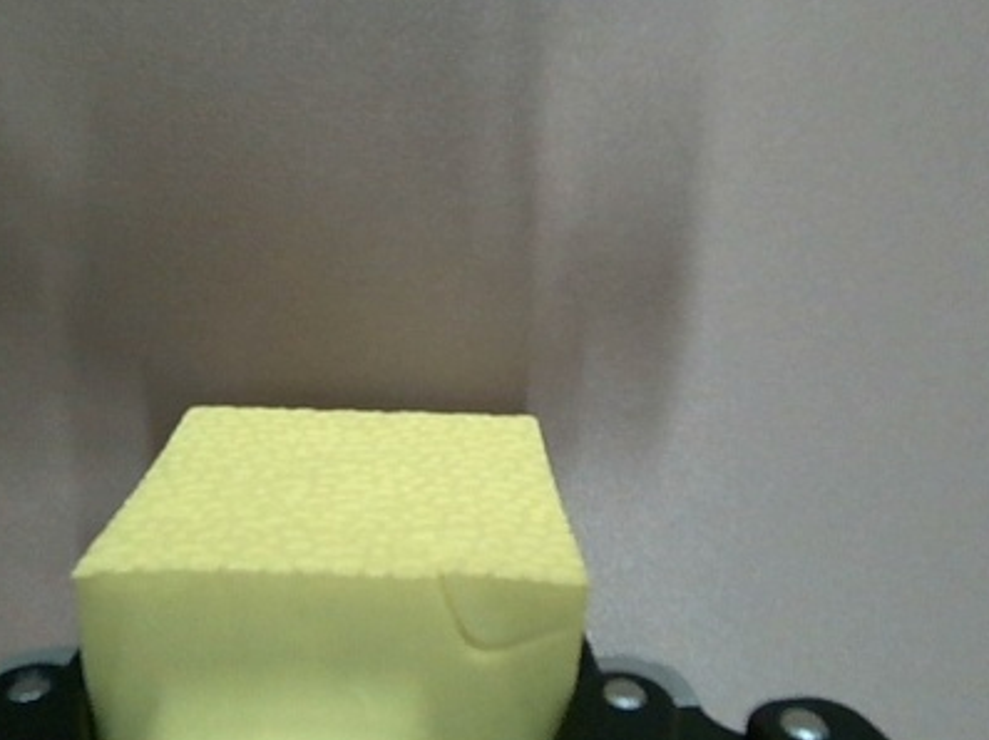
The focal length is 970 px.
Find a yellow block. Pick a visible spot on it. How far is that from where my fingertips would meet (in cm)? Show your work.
Where the fingertips would meet: at (352, 635), depth ≈ 16.4 cm
Yellow block: at (336, 597), depth ≈ 10.4 cm
Ahead = object depth - fingertip depth = 10.4 - 16.4 = -6.0 cm
Right of the fingertips ≈ 0.2 cm
Down from the fingertips ≈ -2.7 cm
Distance = sqrt(ahead^2 + right^2 + down^2) = sqrt((-6.0)^2 + 0.2^2 + (-2.7)^2) = 6.6 cm
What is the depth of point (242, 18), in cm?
16.0
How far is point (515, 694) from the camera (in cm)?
10.7
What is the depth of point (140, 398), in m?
0.172
